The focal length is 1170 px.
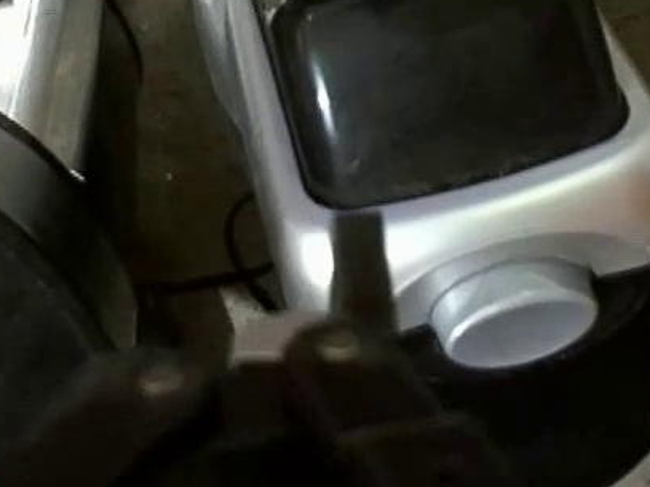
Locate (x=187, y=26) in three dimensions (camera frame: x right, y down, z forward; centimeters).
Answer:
(-8.0, -12.7, 67.5)

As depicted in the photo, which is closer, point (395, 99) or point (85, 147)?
point (395, 99)

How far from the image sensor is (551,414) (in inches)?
12.47

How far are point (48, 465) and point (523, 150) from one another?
0.648 feet

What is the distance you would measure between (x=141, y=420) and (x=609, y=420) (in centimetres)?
23.3

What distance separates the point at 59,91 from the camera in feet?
1.66

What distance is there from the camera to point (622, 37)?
2.358ft

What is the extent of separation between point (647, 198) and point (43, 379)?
0.712 feet

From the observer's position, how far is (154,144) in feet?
2.34

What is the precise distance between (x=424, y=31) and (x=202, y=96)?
1.423 ft

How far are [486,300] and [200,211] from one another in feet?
1.57

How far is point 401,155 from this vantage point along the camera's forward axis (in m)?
0.28

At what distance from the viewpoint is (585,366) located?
310 millimetres

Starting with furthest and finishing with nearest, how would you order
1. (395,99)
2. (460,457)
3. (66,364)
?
(66,364), (395,99), (460,457)

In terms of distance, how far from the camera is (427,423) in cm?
10.6

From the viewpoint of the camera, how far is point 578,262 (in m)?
0.29

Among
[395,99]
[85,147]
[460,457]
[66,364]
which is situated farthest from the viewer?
[85,147]

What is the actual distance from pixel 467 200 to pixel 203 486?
0.574 ft

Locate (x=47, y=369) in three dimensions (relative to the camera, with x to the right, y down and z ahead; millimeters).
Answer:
(-94, 42, 400)

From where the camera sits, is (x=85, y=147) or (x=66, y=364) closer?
(x=66, y=364)

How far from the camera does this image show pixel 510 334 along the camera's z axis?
28.2 cm

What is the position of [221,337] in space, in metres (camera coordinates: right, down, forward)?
(-0.070, 0.063, 0.793)
